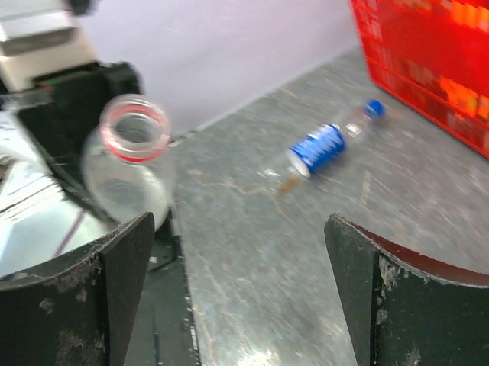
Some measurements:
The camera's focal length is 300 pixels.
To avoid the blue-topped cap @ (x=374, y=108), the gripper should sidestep left.
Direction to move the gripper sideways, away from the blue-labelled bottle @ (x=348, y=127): left.
